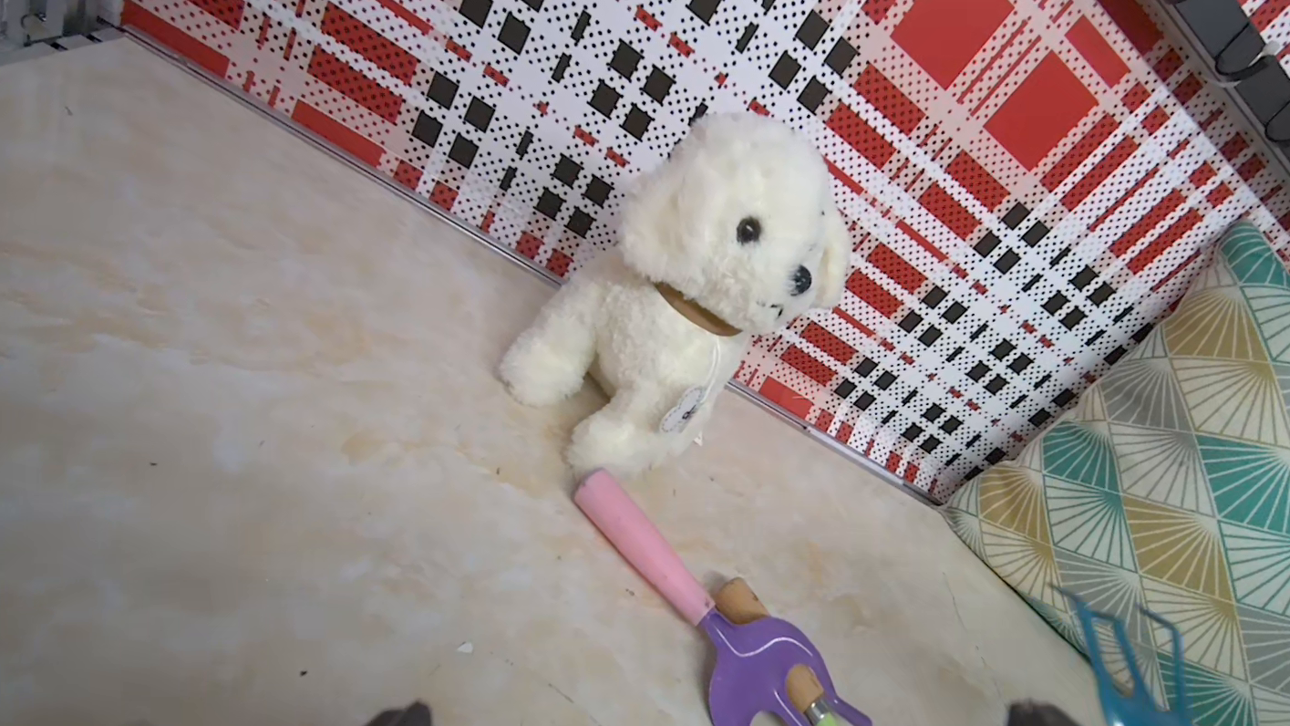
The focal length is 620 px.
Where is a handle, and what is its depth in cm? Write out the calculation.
Location: (604, 502)
Edge pixels: (583, 479), (706, 614)
Apparent span = √((706 - 583)² + (614 - 479)²) = 183 px
Real span ≈ 10.1 cm
Depth = focal length · real span / apparent span = 620 · 10.1 / 183 = 34.2 cm
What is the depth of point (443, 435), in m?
0.346
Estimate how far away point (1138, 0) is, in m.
0.478
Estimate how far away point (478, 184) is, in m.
0.540
